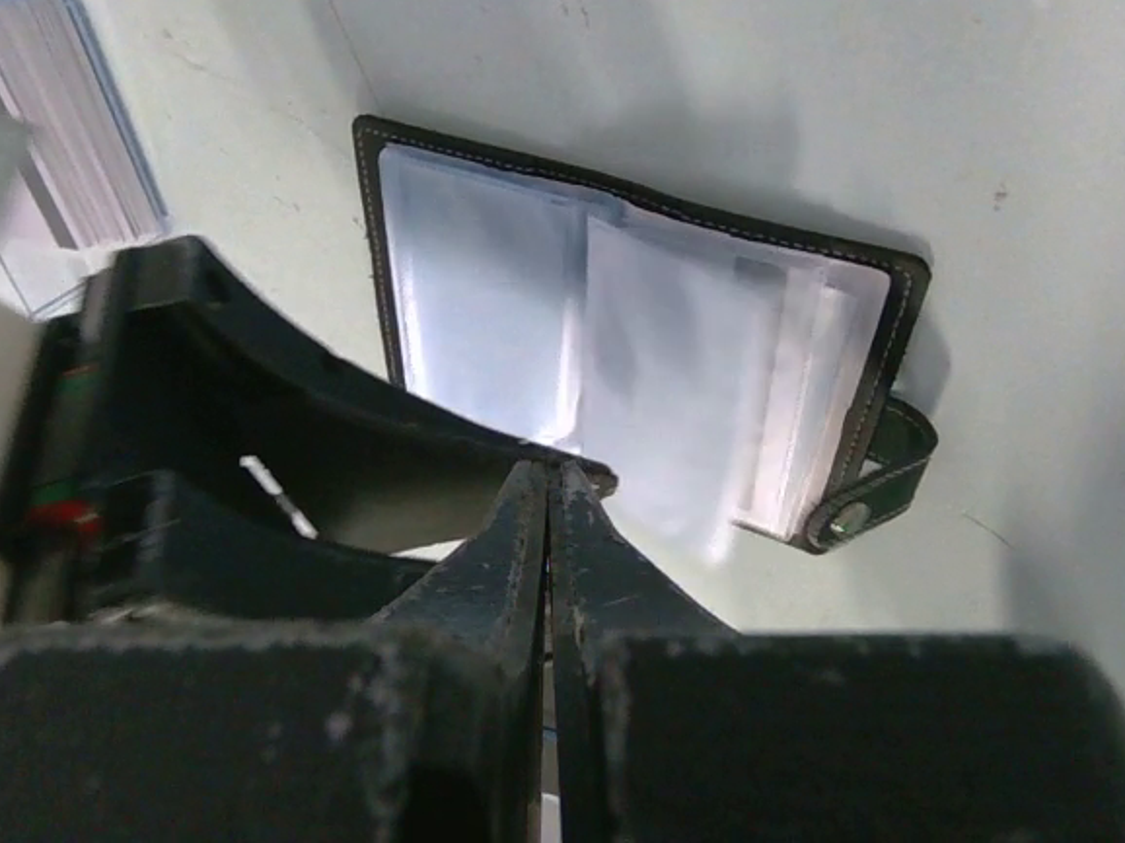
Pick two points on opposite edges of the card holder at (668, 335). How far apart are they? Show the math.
True span ≈ 17.2 cm
Opposite edges: (375, 292), (935, 437)
Apparent span = sqrt((935 - 375)^2 + (437 - 292)^2) = 578 px
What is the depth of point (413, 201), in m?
0.238
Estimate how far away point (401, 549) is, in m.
0.219
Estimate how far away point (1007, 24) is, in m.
0.155
